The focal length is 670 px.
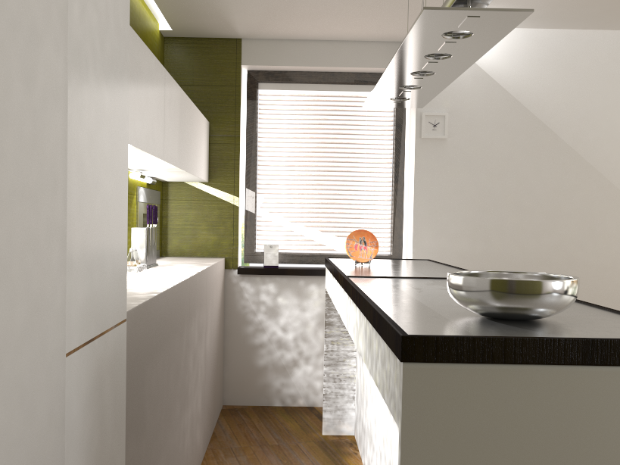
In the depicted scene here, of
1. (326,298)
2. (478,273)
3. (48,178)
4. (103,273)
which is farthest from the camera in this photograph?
(326,298)

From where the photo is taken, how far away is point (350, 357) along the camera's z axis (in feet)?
14.0

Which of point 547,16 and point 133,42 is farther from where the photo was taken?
point 547,16

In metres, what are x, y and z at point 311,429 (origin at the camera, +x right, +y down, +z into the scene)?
(0.01, 1.29, 4.38)

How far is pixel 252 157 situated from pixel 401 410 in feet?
12.6

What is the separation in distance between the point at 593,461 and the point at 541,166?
3.75 metres

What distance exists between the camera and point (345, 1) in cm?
402

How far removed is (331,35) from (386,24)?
0.46 m

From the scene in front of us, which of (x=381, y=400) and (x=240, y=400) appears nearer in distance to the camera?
(x=381, y=400)

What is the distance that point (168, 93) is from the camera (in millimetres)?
3235

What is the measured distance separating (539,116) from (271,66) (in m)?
1.95

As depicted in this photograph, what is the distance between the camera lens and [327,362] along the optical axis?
426cm

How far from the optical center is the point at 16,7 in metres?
1.12

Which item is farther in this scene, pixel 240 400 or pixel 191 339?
pixel 240 400

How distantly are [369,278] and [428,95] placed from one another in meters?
1.07

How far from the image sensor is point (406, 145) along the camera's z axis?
5164 millimetres

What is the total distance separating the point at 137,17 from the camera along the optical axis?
400cm

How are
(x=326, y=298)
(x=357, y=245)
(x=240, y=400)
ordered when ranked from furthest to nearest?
(x=240, y=400)
(x=326, y=298)
(x=357, y=245)

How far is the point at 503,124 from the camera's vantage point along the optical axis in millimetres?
4812

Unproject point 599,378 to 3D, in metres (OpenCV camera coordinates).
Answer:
(0.58, 0.29, 1.35)

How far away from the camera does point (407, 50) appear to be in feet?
8.07

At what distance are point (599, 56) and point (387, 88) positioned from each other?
245 cm

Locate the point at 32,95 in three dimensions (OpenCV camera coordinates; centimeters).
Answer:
(-50, -24, 119)
